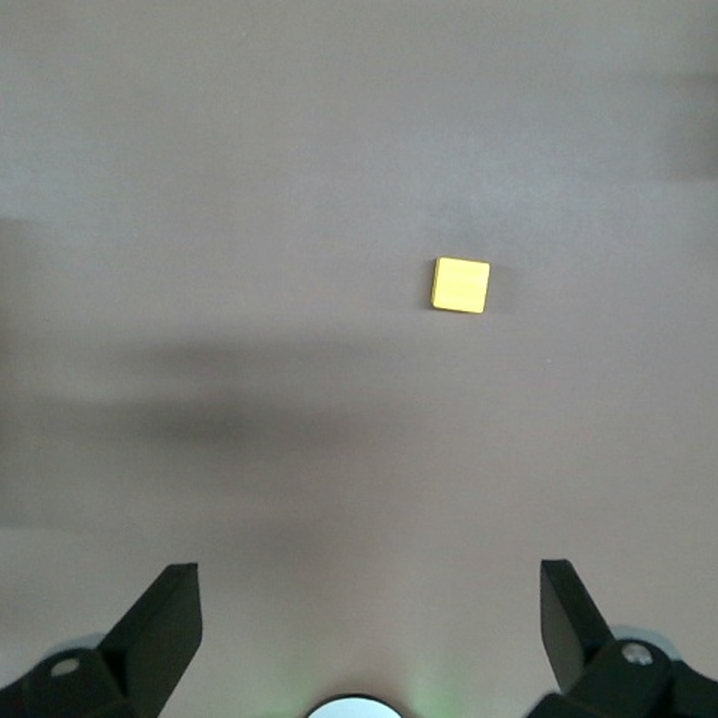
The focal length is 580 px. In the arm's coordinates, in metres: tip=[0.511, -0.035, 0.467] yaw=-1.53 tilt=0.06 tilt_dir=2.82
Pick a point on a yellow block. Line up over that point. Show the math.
Yellow block: pixel (459, 287)
Going straight down, the gripper lands at: (404, 341)
Offset right in the picture ≈ 0.056 m
Offset up in the picture ≈ 0.060 m
Picture right, in the arm's axes = (cos(yaw), sin(yaw)) = (cos(-1.53), sin(-1.53)) = (0.041, -0.999)
Picture up, in the arm's axes = (-sin(yaw), cos(yaw)) = (0.999, 0.041)
Move = offset right × picture right + offset up × picture up = 0.056 × (0.041, -0.999) + 0.060 × (0.999, 0.041) = (0.062, -0.053) m
New position = tip + move = (0.511, -0.035) + (0.062, -0.053) = (0.573, -0.088) m
Distance to move = √(0.062² + (-0.053)²) = 0.082 m
Already lined up (within 0.02 m)? 0.082 ≥ 0.02, so no
